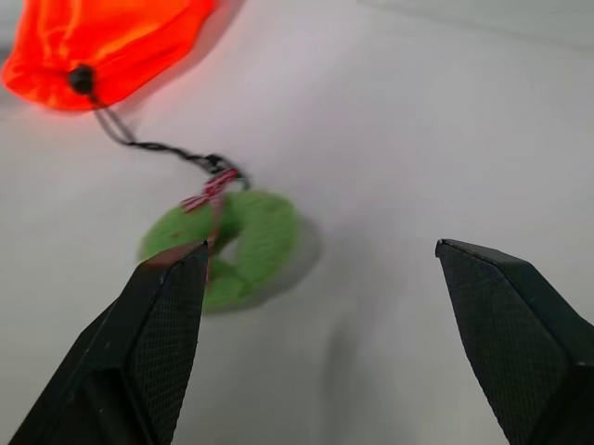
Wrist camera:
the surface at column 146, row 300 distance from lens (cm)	6.6
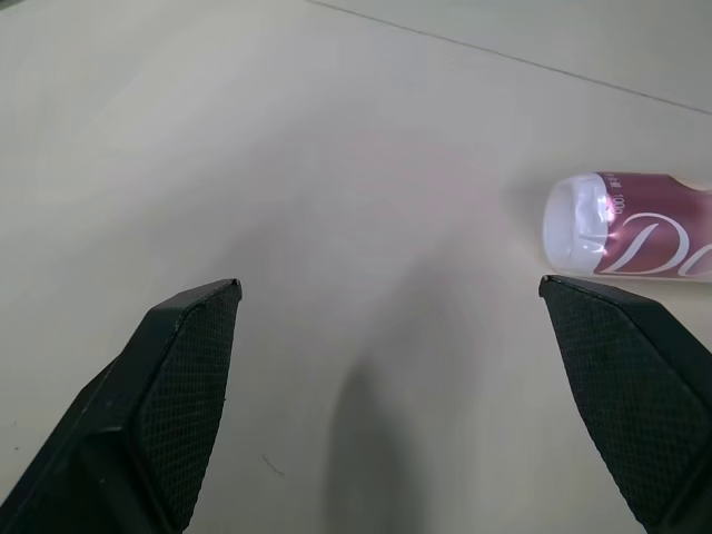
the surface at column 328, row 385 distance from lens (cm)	13.9
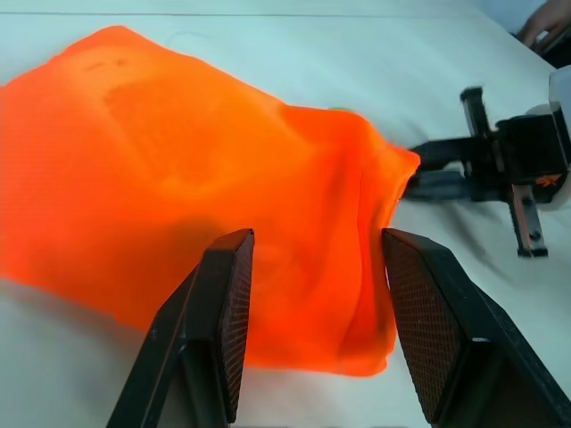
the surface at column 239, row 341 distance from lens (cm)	7.7
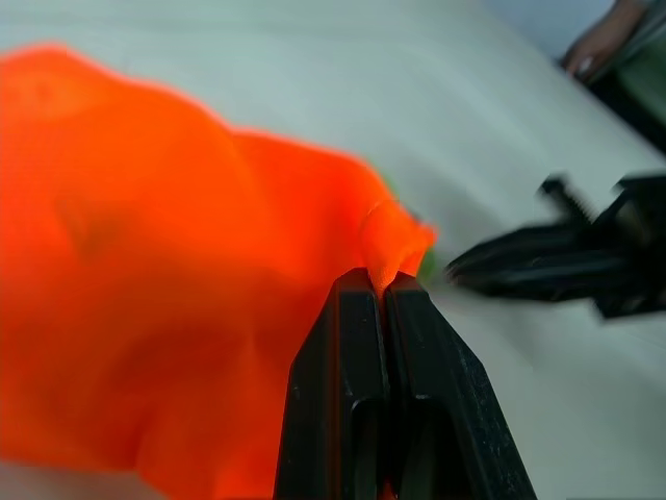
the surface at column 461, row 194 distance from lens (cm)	27.8
